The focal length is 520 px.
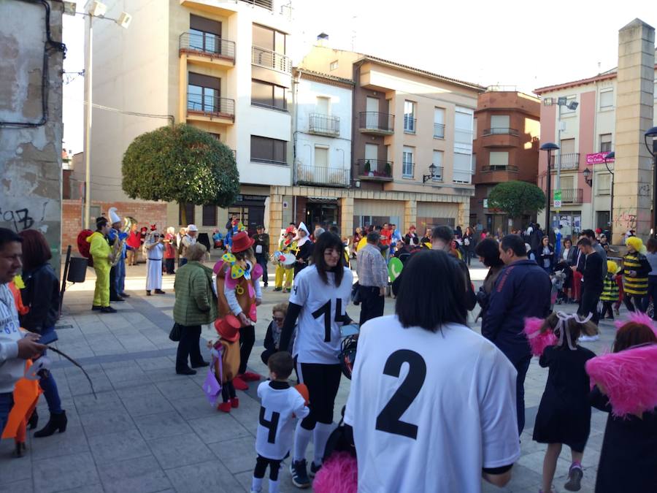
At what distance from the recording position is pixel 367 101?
33188mm

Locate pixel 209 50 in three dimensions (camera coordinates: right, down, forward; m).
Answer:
(-6.19, -10.18, 26.72)

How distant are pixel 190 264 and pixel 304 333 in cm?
294

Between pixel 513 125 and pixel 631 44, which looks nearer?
pixel 631 44

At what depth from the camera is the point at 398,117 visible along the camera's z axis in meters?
33.8

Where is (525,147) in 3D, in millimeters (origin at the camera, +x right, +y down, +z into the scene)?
(17035, -8564, 44469)

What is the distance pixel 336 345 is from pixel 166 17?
26.0 metres

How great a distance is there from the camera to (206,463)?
4066 mm

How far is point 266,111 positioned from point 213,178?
774 centimetres

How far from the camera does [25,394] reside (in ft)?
12.4

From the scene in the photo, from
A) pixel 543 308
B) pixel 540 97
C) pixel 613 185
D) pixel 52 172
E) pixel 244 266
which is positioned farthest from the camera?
pixel 540 97

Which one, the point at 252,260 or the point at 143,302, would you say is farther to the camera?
the point at 143,302

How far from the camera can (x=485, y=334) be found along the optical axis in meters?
4.29

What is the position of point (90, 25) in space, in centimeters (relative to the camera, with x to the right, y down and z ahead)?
(-842, -782, 1822)

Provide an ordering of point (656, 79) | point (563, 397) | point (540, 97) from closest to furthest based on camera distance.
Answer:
1. point (563, 397)
2. point (656, 79)
3. point (540, 97)

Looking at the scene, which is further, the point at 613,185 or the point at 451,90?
the point at 451,90

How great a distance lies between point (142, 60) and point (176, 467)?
27.4m

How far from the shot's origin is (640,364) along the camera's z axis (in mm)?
2492

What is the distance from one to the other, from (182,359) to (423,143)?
3138cm

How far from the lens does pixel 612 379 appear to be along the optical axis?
8.32 ft

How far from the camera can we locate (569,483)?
374 centimetres

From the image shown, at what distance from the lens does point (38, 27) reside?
30.3ft

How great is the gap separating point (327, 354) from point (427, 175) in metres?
32.9
